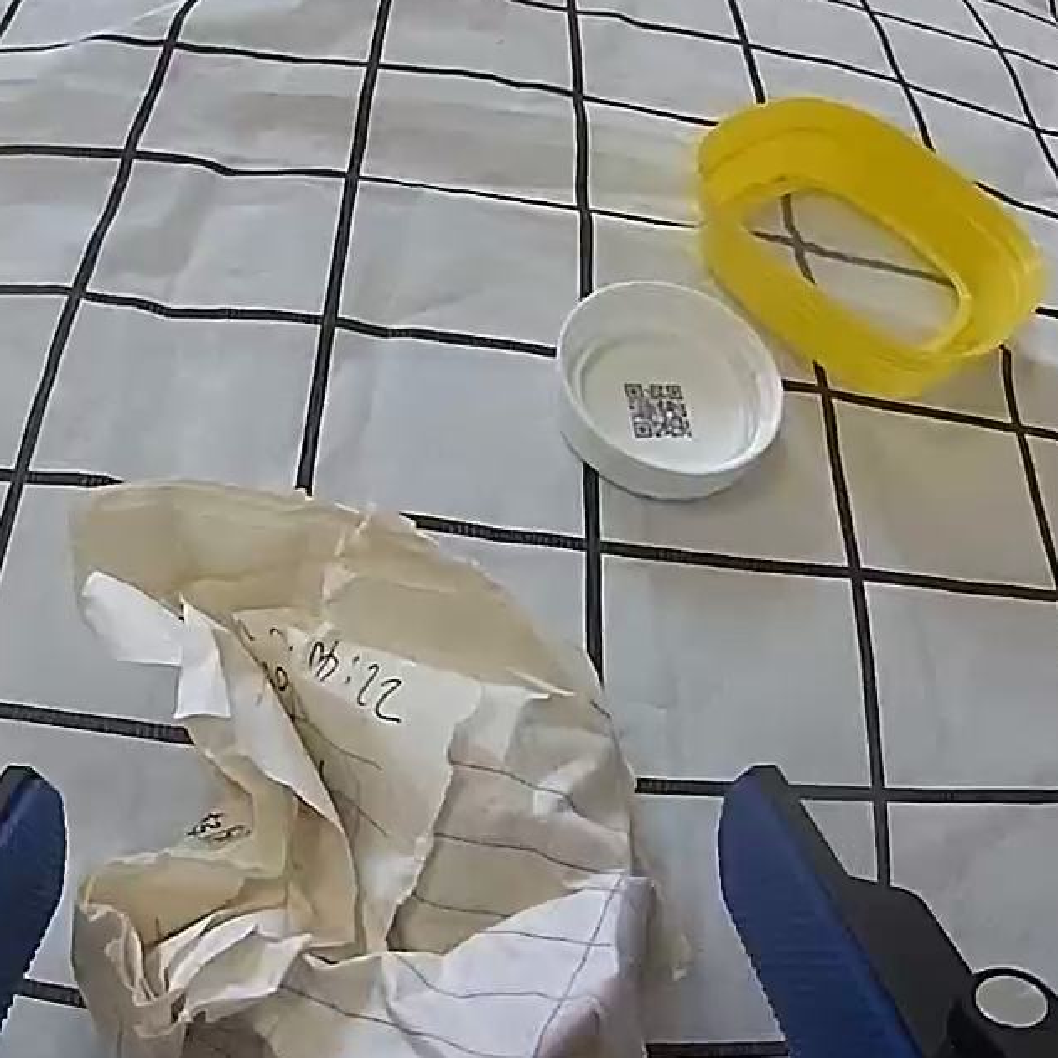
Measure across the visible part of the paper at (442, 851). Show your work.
Real size: about 5.2 cm
Edges: (150, 851), (632, 851)
Apparent size = 632 - 150 = 482 px
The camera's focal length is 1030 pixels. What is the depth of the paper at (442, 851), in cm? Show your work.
Depth = focal length * real size / apparent size = 1030 * 5.2 / 482 = 11.1 cm
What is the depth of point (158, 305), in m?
0.179
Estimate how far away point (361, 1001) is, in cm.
9.5
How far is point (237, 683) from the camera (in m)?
0.110
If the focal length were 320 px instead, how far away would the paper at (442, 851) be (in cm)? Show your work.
Depth = focal length * real size / apparent size = 320 * 5.2 / 482 = 3.5 cm
